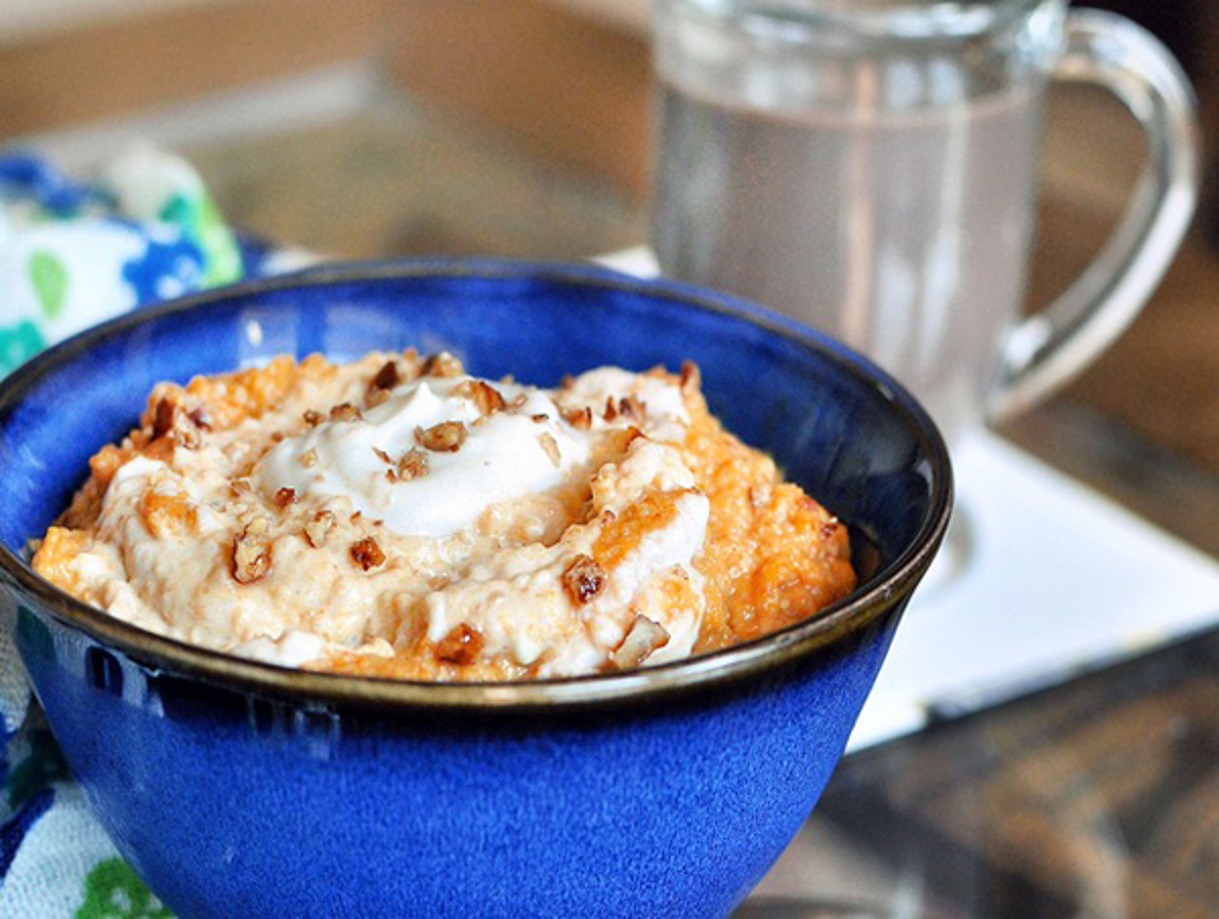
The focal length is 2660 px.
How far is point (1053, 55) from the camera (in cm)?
52.9
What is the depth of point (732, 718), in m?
0.35
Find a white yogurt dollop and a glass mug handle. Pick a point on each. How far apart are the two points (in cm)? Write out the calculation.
White yogurt dollop: pixel (450, 474), depth ≈ 38.0 cm
Glass mug handle: pixel (1138, 226), depth ≈ 54.1 cm
Difference across the image ≈ 14.0 cm
Depth difference = 54.1 − 38.0 = 16.1 cm
Distance = √(difference across the image² + depth difference²) = √(14.0² + 16.1²) = 21.3 cm
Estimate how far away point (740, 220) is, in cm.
51.5
